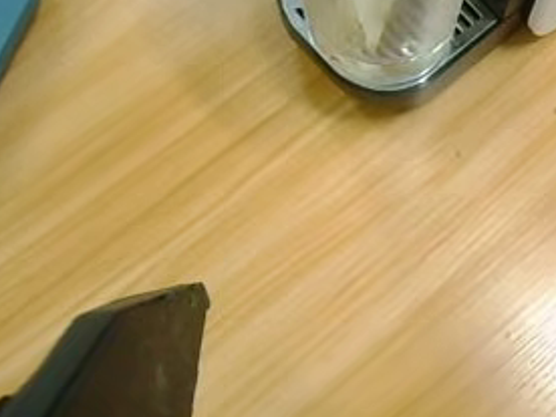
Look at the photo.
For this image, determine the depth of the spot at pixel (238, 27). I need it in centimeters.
31.8 centimeters
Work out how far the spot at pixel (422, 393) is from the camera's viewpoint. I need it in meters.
0.247 meters
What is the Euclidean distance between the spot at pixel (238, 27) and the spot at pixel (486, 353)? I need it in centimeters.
19.3 centimeters
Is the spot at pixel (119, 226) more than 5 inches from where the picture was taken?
yep
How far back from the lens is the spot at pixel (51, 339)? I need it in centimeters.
27.5 centimeters
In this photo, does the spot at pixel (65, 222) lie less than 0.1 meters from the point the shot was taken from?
nope
